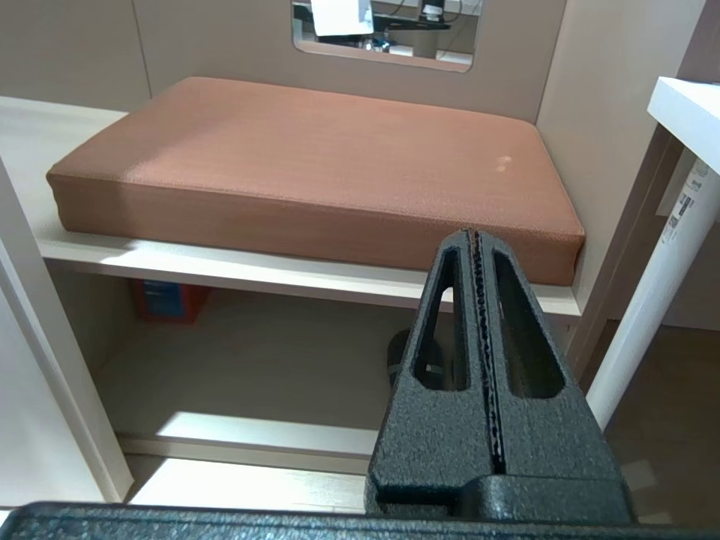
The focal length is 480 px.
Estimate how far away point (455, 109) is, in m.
0.93
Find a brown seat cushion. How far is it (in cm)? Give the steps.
Pixel: (304, 157)
Edge pixels: (80, 145), (576, 213)
Span in the image = sqrt((576 - 80)**2 + (213 - 145)**2) = 501 px
True span ~ 65.5 cm
Distance from the camera = focal length * true span / span in the image = 480 * 65.5 / 501 = 62.8 cm
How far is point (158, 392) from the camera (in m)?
0.84
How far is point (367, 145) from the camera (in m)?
0.73
